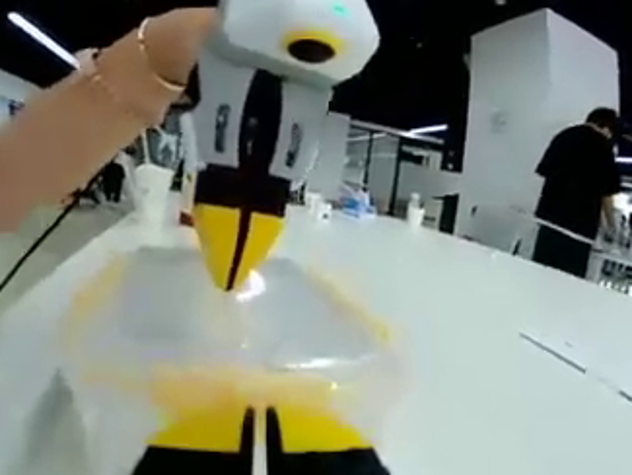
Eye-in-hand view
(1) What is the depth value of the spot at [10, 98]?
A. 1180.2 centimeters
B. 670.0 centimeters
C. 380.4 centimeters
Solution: C
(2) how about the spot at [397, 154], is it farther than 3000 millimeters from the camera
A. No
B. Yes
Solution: B
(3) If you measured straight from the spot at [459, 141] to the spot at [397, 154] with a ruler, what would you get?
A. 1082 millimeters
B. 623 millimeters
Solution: A
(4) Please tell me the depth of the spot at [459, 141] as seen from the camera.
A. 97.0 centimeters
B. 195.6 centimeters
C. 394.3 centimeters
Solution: C
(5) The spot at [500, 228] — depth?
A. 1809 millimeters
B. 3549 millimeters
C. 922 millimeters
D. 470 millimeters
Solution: A
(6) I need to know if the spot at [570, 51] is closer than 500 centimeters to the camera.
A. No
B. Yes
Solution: B
